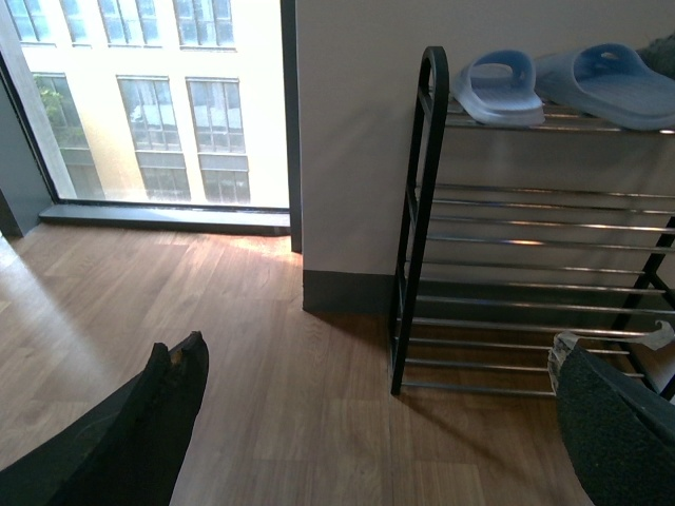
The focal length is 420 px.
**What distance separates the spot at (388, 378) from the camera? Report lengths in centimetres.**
73.9 centimetres

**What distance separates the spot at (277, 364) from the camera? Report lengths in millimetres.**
763 millimetres

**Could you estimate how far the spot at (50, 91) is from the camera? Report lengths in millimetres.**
1187 millimetres

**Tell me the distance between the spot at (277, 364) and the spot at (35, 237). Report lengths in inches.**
34.3 inches

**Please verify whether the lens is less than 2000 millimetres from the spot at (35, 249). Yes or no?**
Yes

